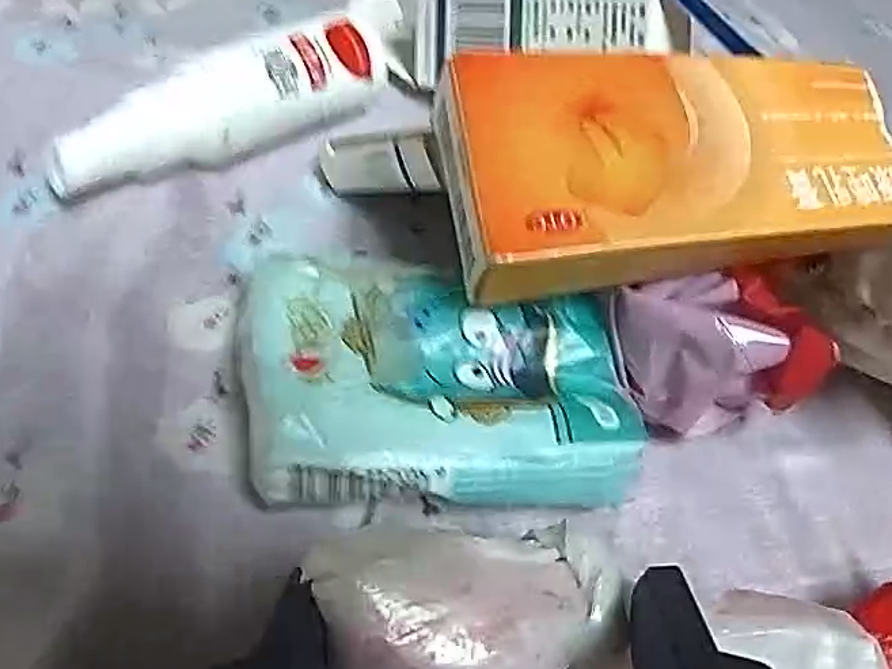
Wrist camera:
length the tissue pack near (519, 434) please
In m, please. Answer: 0.074 meters.
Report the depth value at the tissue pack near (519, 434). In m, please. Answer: 0.152 meters.
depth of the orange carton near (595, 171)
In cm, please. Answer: 15.0 centimeters.
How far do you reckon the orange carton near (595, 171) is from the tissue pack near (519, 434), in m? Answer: 0.050 meters.
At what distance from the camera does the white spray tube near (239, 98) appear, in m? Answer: 0.191 meters.
